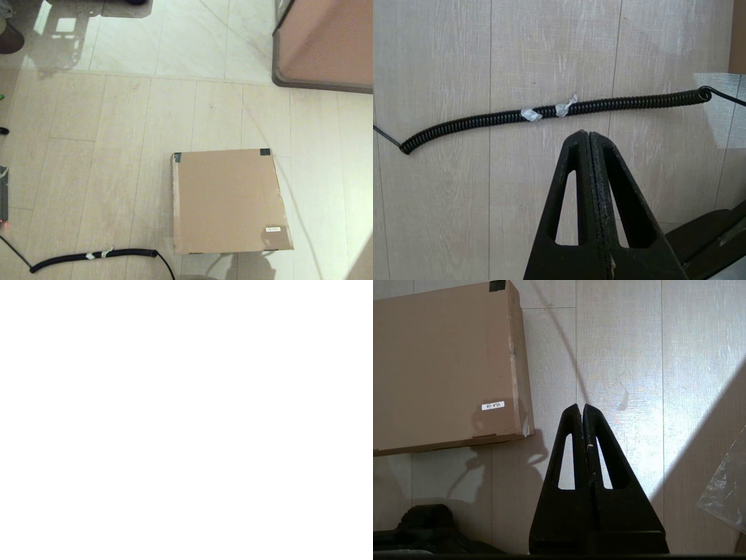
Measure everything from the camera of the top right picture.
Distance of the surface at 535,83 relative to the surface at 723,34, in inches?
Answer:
12.5
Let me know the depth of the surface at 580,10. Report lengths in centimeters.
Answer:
56.3
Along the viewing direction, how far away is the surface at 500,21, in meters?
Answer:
0.573
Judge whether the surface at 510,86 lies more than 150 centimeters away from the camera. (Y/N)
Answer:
N
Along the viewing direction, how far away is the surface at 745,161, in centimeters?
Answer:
60.6
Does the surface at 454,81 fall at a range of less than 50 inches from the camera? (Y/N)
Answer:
Y
